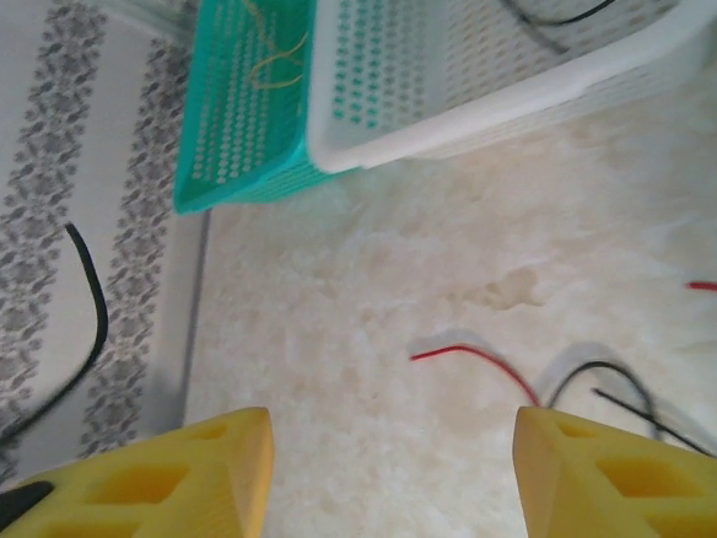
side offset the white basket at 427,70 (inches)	right 1.3
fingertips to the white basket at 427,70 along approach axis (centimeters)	35.8
